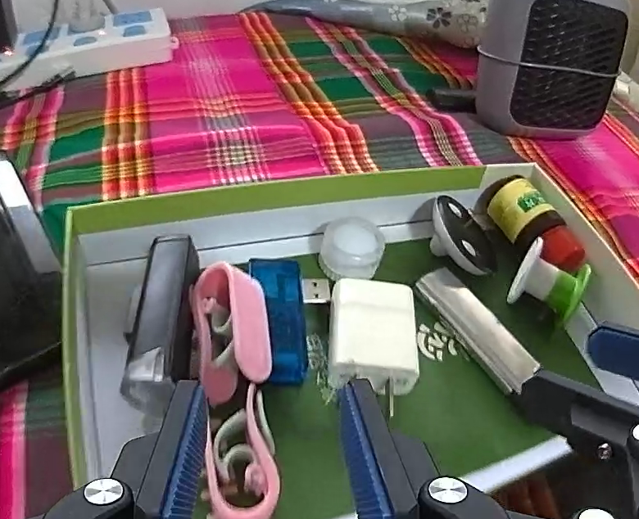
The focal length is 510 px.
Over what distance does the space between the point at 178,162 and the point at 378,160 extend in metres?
0.120

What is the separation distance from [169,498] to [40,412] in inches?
4.96

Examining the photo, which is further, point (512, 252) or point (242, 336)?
point (512, 252)

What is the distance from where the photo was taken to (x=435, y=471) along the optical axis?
87 mm

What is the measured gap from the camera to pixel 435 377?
0.198 m

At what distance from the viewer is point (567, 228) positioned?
0.234 metres

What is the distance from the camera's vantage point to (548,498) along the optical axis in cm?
16.9

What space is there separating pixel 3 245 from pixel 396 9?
39.8cm

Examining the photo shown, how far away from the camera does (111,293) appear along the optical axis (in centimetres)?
20.1

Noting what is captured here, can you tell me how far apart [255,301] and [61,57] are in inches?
11.70

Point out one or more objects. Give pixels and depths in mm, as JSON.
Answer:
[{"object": "white plug adapter", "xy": [372, 334], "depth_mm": 184}, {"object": "pink earhook headset", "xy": [230, 363], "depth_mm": 166}]

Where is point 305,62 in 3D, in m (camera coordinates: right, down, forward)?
(-0.009, -0.163, 0.397)

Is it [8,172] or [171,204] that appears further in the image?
[8,172]

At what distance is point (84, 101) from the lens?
1.074ft

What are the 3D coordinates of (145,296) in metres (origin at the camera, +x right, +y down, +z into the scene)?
(-0.062, 0.013, 0.173)

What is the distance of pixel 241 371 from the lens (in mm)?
165

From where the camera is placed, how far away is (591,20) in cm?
27.7

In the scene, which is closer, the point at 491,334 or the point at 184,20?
the point at 491,334
